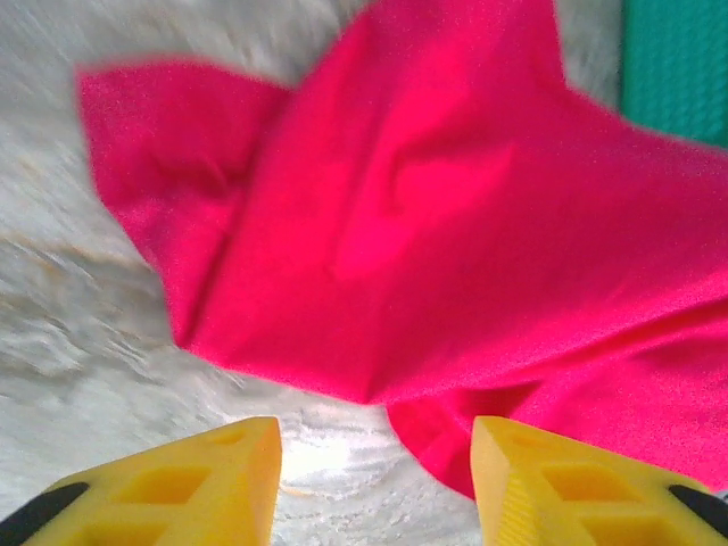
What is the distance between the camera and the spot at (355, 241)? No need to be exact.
Around 24cm.
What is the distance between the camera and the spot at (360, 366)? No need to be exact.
Around 24cm.
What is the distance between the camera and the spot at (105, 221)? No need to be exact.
Around 20cm.
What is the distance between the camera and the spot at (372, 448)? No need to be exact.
Around 28cm.
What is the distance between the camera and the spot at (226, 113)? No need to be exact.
Around 21cm.
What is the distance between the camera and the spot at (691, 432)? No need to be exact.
Around 25cm.
